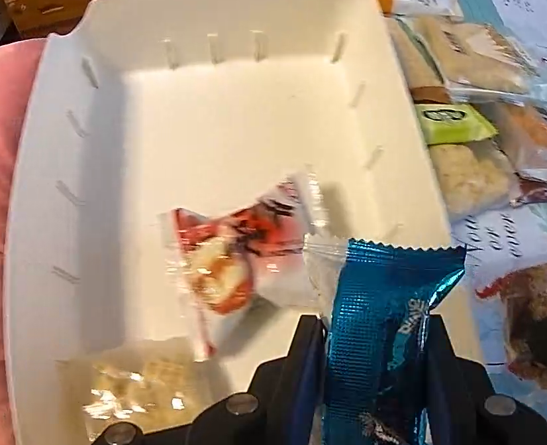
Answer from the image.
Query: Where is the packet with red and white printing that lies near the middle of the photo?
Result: It is lying in the white bin.
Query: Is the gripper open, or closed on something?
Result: Closed on something
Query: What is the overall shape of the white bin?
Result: The white bin is roughly rectangular with rounded corners.
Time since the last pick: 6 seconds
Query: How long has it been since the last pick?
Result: 6 seconds
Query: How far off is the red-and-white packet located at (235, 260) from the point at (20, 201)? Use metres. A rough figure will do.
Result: Somewhere around 0.14 m.
